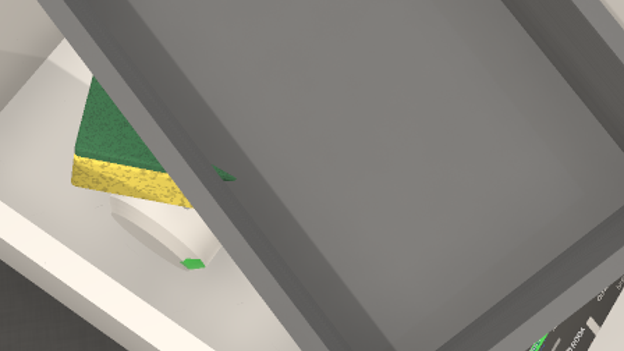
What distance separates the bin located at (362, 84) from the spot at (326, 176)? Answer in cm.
4.4
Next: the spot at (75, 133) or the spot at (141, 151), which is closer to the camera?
spot at (141, 151)
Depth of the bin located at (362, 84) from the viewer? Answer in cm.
42.2
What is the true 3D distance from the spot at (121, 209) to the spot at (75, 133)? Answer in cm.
9.6
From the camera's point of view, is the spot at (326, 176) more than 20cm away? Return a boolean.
True
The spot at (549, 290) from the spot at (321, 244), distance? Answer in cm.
10.5
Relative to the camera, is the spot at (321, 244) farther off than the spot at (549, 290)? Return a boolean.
True
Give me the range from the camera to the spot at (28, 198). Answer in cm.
55.6
